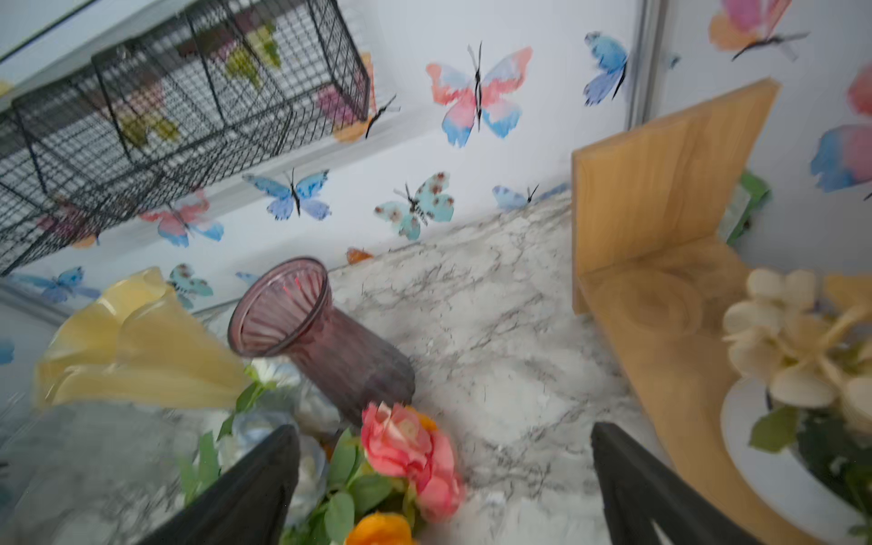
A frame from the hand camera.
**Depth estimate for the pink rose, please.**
About 11.2 inches

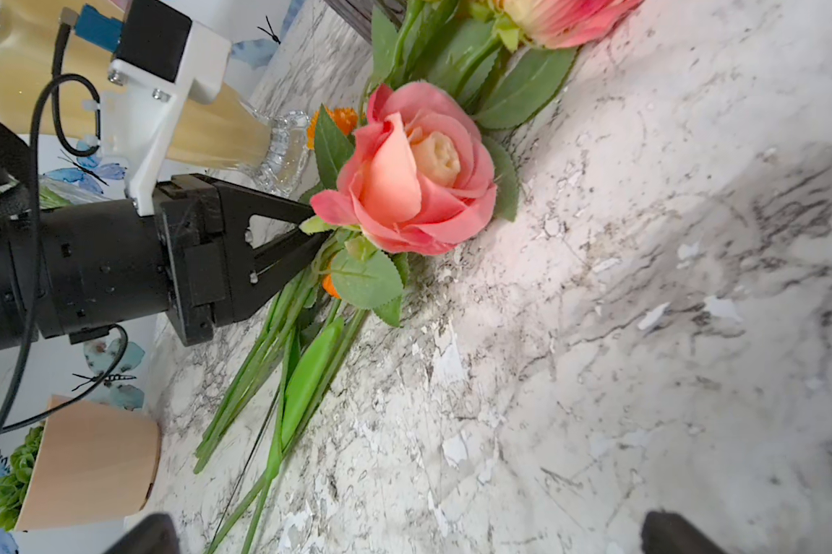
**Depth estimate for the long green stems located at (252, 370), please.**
About 15.4 inches

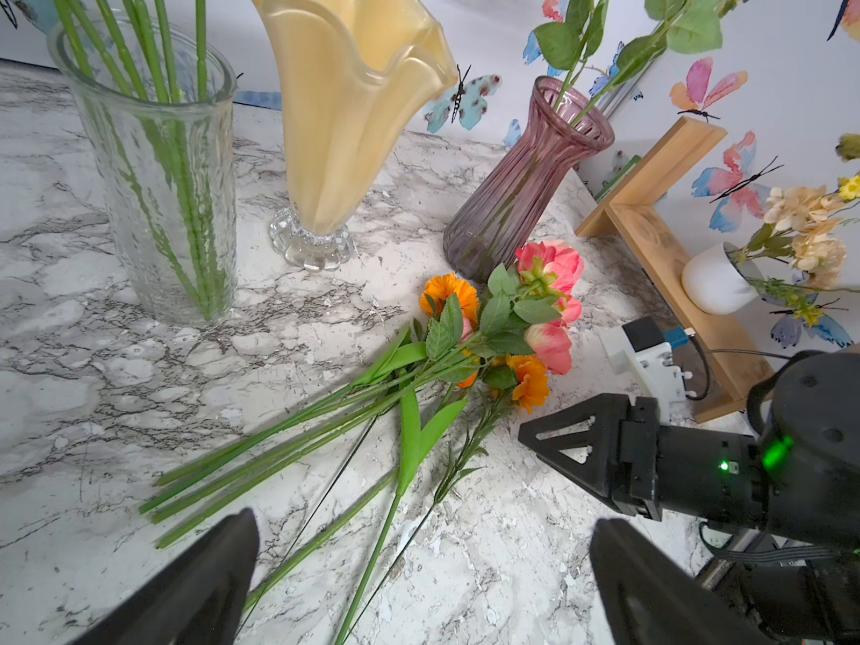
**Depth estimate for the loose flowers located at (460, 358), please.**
About 14.8 inches

